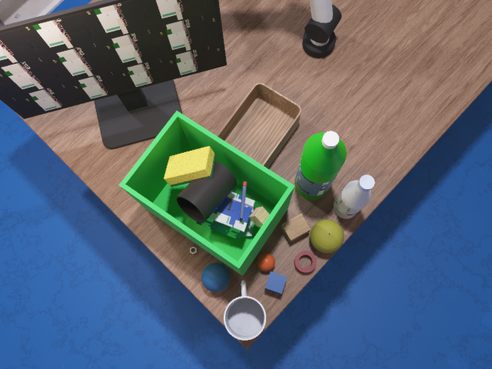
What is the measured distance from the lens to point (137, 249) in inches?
67.60

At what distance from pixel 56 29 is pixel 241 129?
51.3 cm

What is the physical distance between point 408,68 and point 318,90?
0.829ft

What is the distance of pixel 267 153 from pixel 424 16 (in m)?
0.60

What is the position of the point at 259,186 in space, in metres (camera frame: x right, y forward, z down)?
(0.032, 1.064, 0.005)

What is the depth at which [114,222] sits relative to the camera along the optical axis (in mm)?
1747

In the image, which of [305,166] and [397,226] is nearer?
[305,166]

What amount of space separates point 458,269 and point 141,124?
1255 millimetres

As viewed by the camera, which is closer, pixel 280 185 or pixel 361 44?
pixel 280 185

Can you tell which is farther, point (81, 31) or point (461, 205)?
point (461, 205)

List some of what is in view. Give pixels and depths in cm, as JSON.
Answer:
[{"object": "block", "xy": [276, 282], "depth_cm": 104.4}, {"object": "sponge", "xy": [190, 166], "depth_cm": 94.6}]

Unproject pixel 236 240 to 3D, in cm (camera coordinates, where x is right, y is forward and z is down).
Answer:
(-2.4, 111.0, 13.7)

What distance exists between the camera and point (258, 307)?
3.494 feet

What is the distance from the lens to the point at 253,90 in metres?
1.14

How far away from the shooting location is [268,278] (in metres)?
1.05

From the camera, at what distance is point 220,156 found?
3.425 feet

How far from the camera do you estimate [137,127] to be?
1188 mm

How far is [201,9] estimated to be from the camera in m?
0.88
